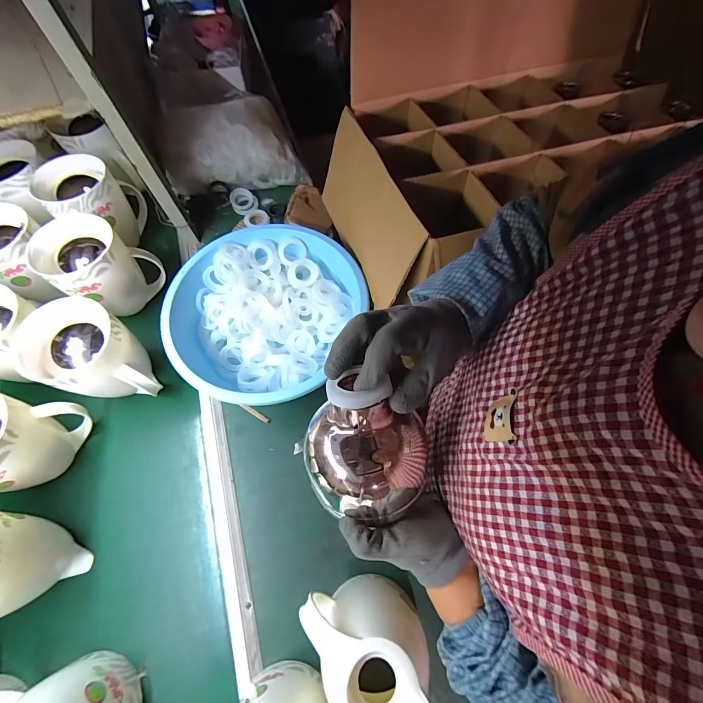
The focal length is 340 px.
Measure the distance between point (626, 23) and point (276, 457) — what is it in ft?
3.713

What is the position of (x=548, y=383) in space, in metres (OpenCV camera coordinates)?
(0.142, 0.023, 0.246)

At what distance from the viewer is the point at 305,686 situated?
474mm

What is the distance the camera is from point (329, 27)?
168.3 cm

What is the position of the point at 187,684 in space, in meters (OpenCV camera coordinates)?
(-0.246, 0.500, 0.511)

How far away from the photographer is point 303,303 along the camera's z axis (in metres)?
0.672

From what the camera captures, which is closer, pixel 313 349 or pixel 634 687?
pixel 634 687

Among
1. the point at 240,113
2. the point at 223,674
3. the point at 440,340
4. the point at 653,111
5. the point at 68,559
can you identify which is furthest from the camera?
the point at 240,113

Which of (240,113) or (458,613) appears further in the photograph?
(240,113)

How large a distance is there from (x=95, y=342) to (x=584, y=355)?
2.252ft

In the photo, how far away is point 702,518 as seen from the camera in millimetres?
156

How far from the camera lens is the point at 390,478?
0.316 meters

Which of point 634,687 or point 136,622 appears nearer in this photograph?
point 634,687

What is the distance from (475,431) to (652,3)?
988mm

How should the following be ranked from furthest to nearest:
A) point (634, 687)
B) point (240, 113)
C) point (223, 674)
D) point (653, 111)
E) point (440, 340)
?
point (240, 113) > point (653, 111) > point (223, 674) > point (440, 340) > point (634, 687)

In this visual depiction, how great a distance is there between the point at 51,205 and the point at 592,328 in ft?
3.107

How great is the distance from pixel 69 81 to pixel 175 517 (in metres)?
0.761

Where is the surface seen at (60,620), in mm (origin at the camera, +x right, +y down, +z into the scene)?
(-473, 438, 553)

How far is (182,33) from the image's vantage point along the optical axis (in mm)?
1035

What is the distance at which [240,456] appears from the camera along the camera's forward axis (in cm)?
64.5

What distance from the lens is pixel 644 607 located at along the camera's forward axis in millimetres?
173

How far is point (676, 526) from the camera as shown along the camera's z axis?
0.550ft

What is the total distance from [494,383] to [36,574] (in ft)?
2.326
